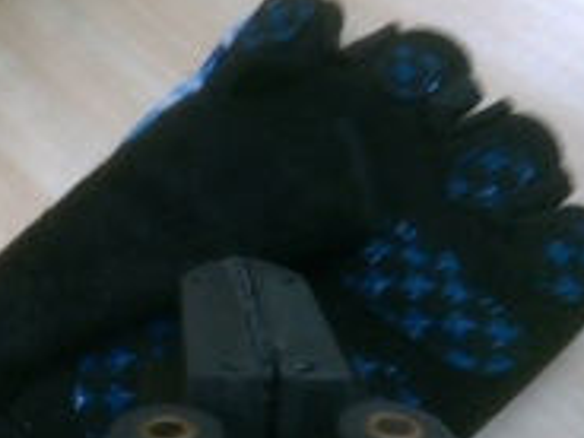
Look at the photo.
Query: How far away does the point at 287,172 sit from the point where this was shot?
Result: The depth is 111mm.
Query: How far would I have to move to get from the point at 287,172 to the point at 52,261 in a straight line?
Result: Roughly 39mm in a straight line.
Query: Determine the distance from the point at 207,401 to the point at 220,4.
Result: Roughly 108mm in a straight line.
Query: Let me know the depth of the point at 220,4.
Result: About 157mm from the camera.
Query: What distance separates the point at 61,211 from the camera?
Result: 106mm or so.
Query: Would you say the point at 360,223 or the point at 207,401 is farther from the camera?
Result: I think the point at 360,223.
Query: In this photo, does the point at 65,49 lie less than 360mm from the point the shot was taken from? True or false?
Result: true
